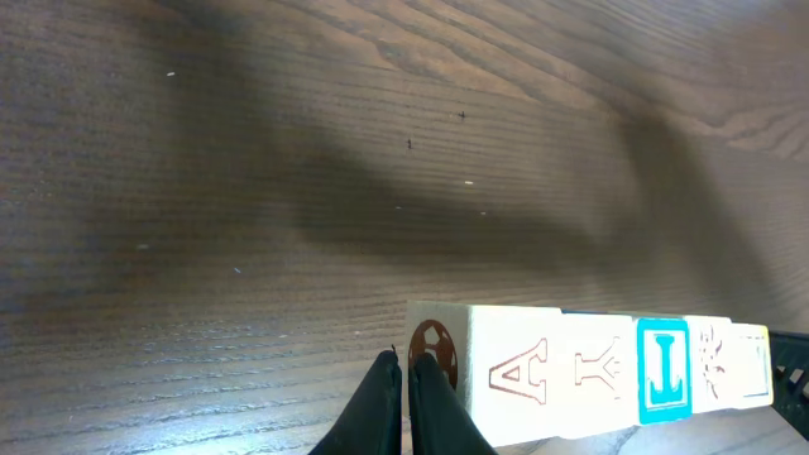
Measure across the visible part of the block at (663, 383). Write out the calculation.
Real size ≈ 3.0 cm
Opposite edges: (662, 319), (665, 421)
Apparent size = sqrt((665 - 662)^2 + (421 - 319)^2) = 102 px
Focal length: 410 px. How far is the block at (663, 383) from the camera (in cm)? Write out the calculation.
Depth = focal length * real size / apparent size = 410 * 3.0 / 102 = 12.1 cm
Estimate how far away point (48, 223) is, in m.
0.13
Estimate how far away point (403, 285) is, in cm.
19.0
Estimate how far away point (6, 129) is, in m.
0.12
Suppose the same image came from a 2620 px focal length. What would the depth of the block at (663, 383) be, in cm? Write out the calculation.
Depth = focal length * real size / apparent size = 2620 * 3.0 / 102 = 77.1 cm
